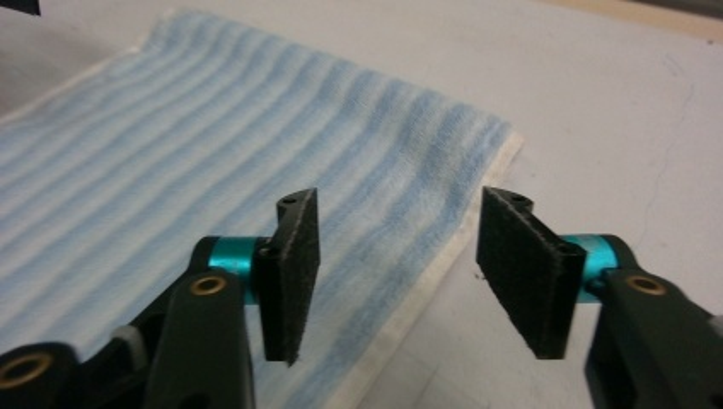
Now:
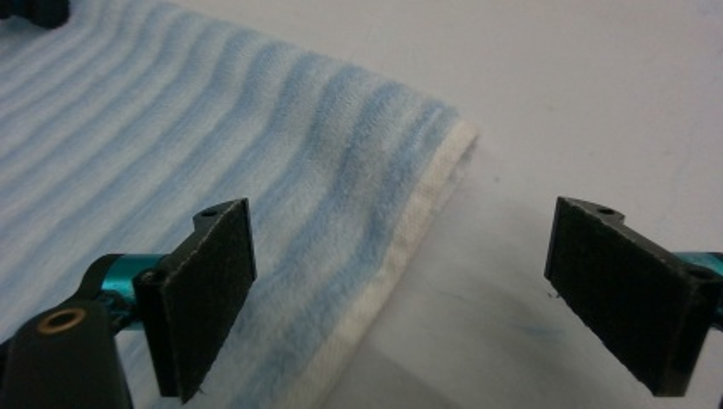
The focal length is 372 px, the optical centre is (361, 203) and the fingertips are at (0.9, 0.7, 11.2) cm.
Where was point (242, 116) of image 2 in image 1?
[346, 120]
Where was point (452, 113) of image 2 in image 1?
[508, 125]
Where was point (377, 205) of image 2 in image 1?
[458, 182]
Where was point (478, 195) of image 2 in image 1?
[520, 185]
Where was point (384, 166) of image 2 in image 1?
[463, 156]
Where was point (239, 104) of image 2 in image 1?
[343, 112]
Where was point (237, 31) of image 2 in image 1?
[339, 60]
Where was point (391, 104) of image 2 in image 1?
[466, 117]
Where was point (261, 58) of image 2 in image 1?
[361, 81]
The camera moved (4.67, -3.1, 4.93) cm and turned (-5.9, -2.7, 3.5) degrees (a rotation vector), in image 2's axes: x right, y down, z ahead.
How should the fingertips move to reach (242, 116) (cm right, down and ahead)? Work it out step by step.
Same point in image 1: (346, 120)
Lens distortion: small
With the camera's turn undone = (346, 120) rotated by (5.9, 2.7, -3.5) degrees = (357, 79)
Shift in x = 357 - 242 = 115 px
Pixels from centre = 357 - 361 = -4 px
Depth = (focal length · move right - pixels from centre · move ahead) / shift = (372 · 4.67 - (-4) · 4.93) / 115 = (1737.24 - (-19.72)) / 115 = 1756.96 / 115 = 15.3 cm
Right of the camera = (x - centre x) · depth / focal length = (242 - 361) · 15.3 / 372 = -4.9 cm
Down from the camera = (y - centre y) · depth / focal length = (116 - 203) · 15.3 / 372 = -3.6 cm
From the fingertips = (right, down, depth) - fingertips = (-4.9, -3.6, 15.3) - (0.9, 0.7, 11.2) = (-5.8, -4.3, 4.1) cm
Between the fingers? no
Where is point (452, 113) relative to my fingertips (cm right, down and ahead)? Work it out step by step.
Same point in image 1: (508, 125)
Lens distortion: small
With the camera's turn undone = (508, 125) rotated by (5.9, 2.7, -3.5) degrees = (527, 72)
Shift in x = 527 - 452 = 75 px
Pixels from centre = 527 - 361 = 166 px
Depth = (focal length · move right - pixels from centre · move ahead) / shift = (372 · 4.67 - 166 · 4.93) / 75 = (1737.24 - 818.38) / 75 = 918.86 / 75 = 12.3 cm
Right of the camera = (x - centre x) · depth / focal length = (452 - 361) · 12.3 / 372 = 3.0 cm
Down from the camera = (y - centre y) · depth / focal length = (113 - 203) · 12.3 / 372 = -3.0 cm
From the fingertips = (right, down, depth) - fingertips = (3.0, -3.0, 12.3) - (0.9, 0.7, 11.2) = (2.1, -3.7, 1.1) cm
Between the fingers? no
